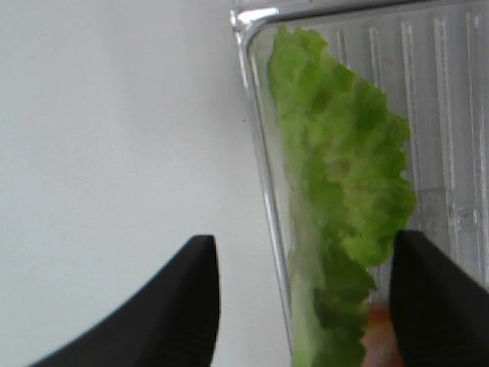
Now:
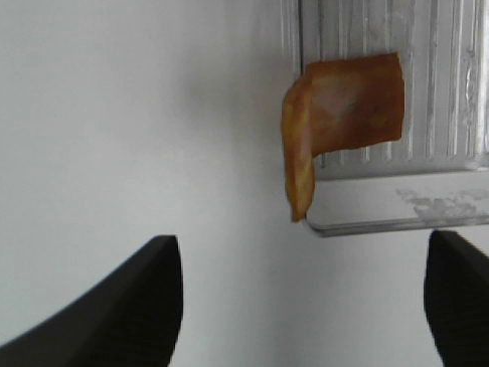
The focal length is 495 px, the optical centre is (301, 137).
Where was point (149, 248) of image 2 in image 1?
on the gripper
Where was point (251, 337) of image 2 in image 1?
out of view
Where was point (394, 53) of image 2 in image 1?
hidden
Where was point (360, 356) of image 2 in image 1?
out of view
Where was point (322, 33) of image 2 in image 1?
hidden
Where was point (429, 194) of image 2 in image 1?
out of view
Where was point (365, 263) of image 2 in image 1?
out of view
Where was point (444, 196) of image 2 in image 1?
out of view
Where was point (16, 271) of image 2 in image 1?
out of view
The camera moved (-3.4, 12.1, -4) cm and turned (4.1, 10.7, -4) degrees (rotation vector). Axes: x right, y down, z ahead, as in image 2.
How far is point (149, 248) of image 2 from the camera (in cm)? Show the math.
Match in image 1: it moves with the camera, so can't triangulate
Depth by eye ≈ 10.8 cm
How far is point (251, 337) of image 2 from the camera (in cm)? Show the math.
Match in image 1: out of view, so can't triangulate
Depth by eye ≈ 25.9 cm
